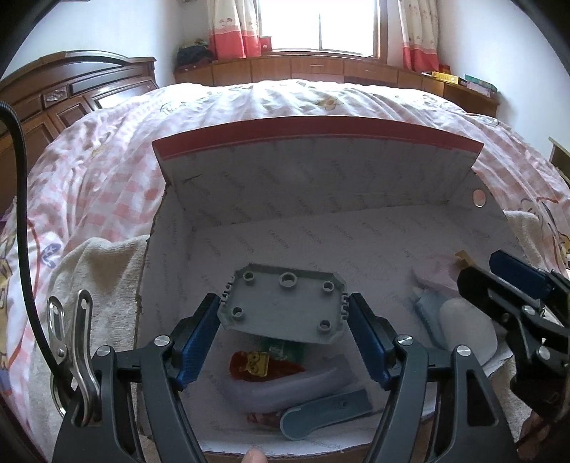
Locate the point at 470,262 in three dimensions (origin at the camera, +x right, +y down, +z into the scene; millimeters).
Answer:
(154, 19, 133)

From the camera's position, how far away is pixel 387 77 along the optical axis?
164.2 cm

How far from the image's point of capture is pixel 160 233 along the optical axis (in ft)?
0.410

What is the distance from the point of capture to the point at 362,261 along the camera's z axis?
161 mm

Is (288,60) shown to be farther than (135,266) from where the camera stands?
Yes

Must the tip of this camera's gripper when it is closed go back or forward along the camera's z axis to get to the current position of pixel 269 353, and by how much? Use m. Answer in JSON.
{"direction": "back", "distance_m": 0.026}

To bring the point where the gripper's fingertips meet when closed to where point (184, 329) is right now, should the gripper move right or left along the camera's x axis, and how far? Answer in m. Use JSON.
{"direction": "left", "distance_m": 0.043}

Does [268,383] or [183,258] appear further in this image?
[183,258]

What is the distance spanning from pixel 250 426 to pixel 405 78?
271.5 centimetres

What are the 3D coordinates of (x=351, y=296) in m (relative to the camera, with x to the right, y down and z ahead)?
(0.035, 0.031, 0.110)

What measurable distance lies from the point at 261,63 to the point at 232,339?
7.488 ft

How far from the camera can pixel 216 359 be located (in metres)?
0.121

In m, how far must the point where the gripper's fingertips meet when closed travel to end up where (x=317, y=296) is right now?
0.024

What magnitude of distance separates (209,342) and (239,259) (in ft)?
0.263

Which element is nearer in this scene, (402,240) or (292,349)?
(292,349)

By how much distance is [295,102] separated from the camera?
34.2 cm

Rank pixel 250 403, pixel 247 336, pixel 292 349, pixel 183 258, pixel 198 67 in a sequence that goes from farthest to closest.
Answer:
pixel 198 67 → pixel 183 258 → pixel 247 336 → pixel 292 349 → pixel 250 403

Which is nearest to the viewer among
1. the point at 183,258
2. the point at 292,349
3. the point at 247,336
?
the point at 292,349

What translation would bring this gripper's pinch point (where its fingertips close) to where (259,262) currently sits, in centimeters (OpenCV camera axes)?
(-1.9, -1.8, 3.3)

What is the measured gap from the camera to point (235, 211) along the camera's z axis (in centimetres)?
17.6

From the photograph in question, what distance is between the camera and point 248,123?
11.7 centimetres

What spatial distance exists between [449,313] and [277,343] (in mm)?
108

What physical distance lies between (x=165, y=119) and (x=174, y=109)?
0.222m

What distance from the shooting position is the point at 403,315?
13.3 centimetres

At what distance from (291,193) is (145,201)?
199 millimetres

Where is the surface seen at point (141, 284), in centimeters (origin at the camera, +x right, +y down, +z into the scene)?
(-7.7, 2.4, 9.7)

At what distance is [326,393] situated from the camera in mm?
97
